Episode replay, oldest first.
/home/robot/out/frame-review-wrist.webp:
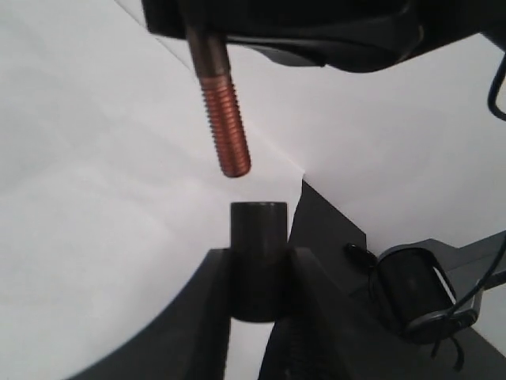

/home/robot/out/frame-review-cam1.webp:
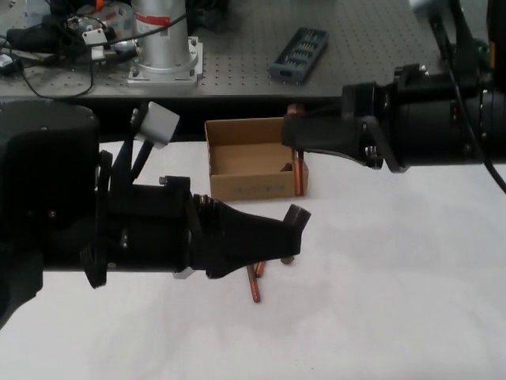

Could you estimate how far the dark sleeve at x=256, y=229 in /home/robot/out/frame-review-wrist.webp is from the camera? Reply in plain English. In camera coordinates, the dark sleeve at x=256, y=229 in /home/robot/out/frame-review-wrist.webp has a depth of 0.113 meters.
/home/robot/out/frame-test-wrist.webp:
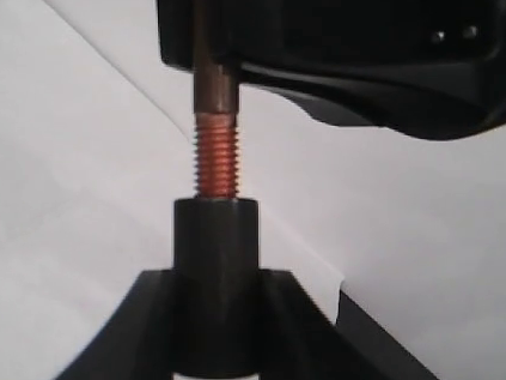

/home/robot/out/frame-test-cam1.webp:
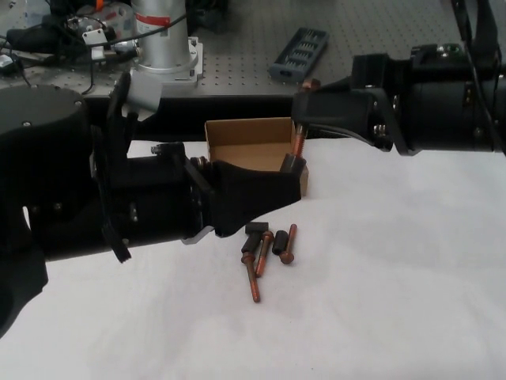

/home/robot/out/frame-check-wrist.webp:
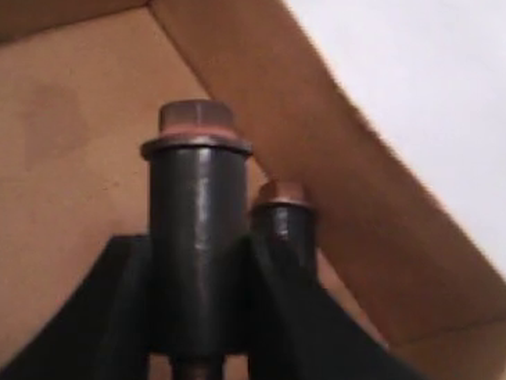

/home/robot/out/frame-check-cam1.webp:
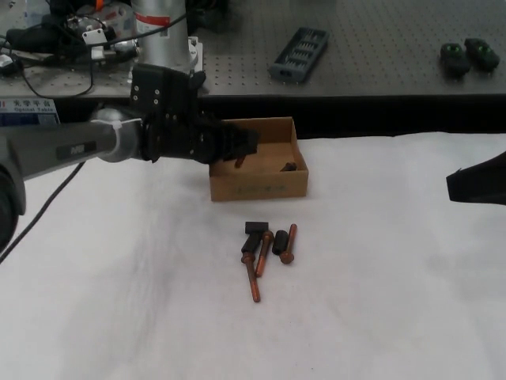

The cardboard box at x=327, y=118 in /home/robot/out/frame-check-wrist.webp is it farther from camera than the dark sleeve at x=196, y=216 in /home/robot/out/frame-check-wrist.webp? yes
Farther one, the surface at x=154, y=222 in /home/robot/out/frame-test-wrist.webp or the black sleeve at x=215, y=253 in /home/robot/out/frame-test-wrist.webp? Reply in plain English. Given the surface at x=154, y=222 in /home/robot/out/frame-test-wrist.webp and the black sleeve at x=215, y=253 in /home/robot/out/frame-test-wrist.webp, the farther one from the lens is the surface at x=154, y=222 in /home/robot/out/frame-test-wrist.webp.
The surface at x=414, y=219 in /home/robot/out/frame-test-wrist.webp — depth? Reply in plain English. Looking through the camera, the surface at x=414, y=219 in /home/robot/out/frame-test-wrist.webp is about 0.700 meters away.
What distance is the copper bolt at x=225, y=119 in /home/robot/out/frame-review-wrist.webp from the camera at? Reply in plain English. Measured from the camera, the copper bolt at x=225, y=119 in /home/robot/out/frame-review-wrist.webp is 0.118 meters away.
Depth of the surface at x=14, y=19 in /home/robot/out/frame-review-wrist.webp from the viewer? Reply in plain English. The distance from the camera to the surface at x=14, y=19 in /home/robot/out/frame-review-wrist.webp is 0.493 meters.
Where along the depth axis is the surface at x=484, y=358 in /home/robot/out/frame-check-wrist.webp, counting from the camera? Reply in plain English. The surface at x=484, y=358 in /home/robot/out/frame-check-wrist.webp lies at roughly 0.170 meters from the camera.
